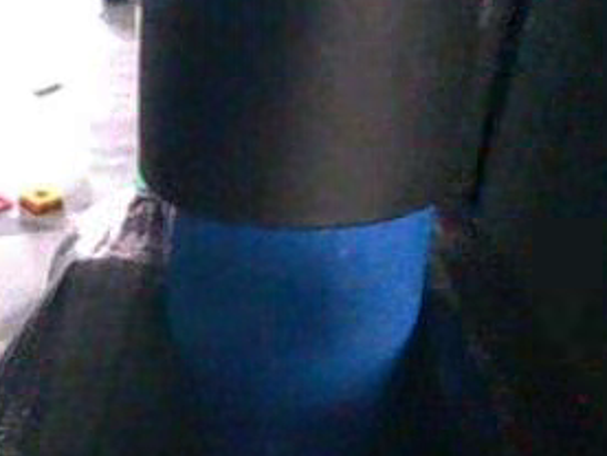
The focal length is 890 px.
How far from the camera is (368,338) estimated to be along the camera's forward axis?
0.067 m

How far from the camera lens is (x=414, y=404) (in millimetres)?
73

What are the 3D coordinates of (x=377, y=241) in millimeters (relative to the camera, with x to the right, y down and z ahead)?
(5, 1, 63)

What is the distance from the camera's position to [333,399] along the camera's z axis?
7.0cm

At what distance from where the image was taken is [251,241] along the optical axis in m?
0.062

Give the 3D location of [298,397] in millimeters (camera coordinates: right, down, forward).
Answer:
(-1, 13, 69)

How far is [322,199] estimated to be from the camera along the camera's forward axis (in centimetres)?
6.0

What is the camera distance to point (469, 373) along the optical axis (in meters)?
0.068

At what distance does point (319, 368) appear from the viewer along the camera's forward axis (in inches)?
2.66

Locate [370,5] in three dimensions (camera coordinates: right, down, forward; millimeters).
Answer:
(4, -14, 58)

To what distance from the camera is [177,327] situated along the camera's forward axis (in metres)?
0.069

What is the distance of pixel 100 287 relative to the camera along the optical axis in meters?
0.072
